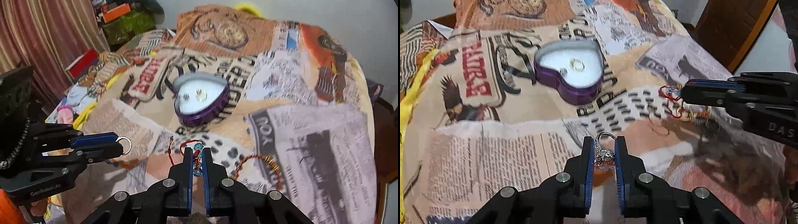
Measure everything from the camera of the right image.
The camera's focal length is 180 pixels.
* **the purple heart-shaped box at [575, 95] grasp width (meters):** 0.096
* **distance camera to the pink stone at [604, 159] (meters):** 0.120
